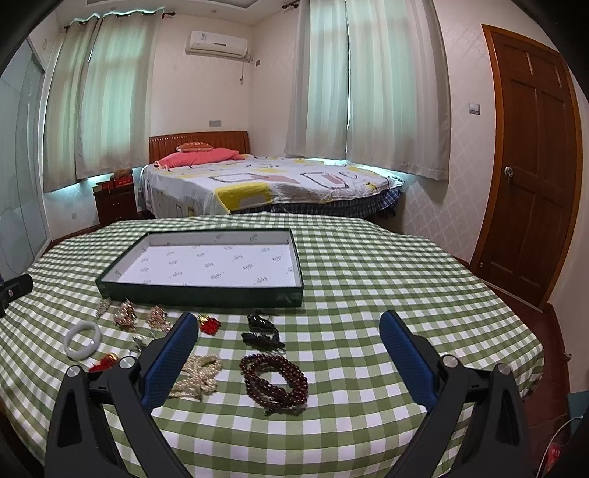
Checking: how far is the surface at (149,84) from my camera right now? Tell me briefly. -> Somewhere near 1.59 metres.
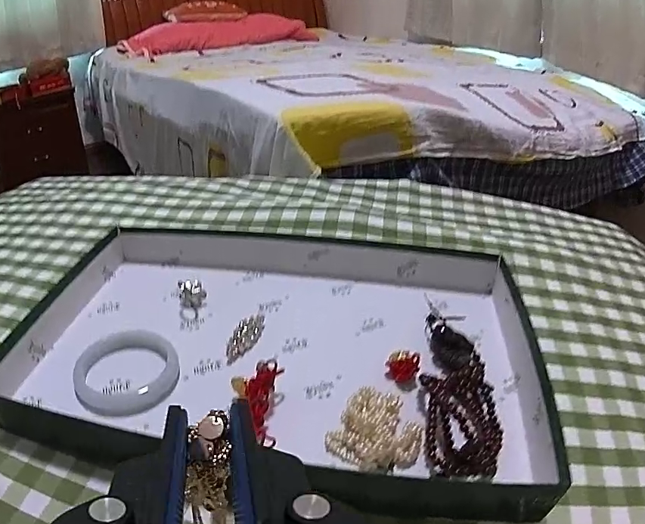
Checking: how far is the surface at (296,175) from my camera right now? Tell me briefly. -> Somewhere near 0.62 metres.
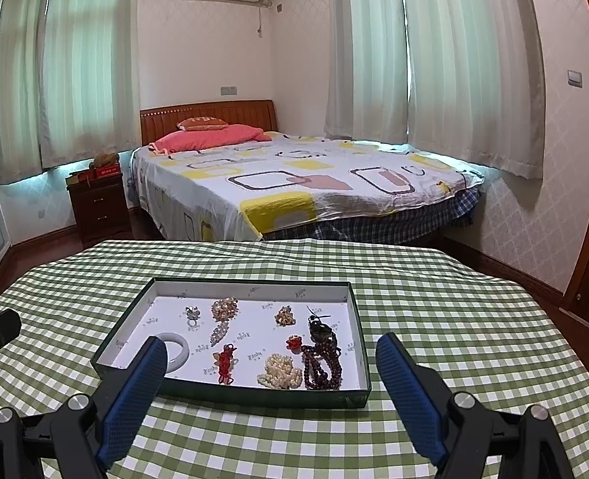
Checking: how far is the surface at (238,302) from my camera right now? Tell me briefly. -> Somewhere near 0.46 metres.
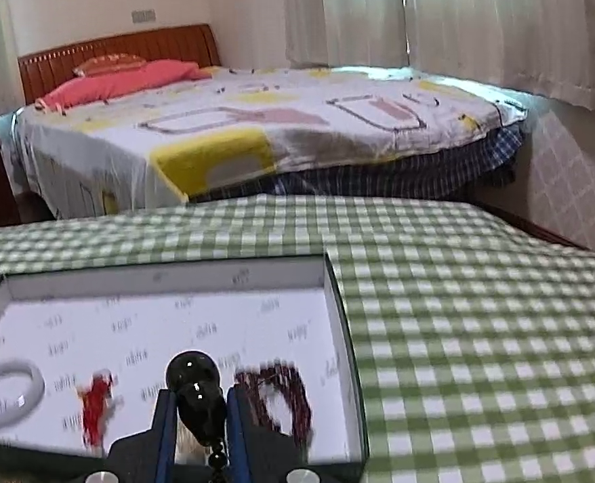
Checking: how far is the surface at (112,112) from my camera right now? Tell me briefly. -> Somewhere near 1.20 metres.
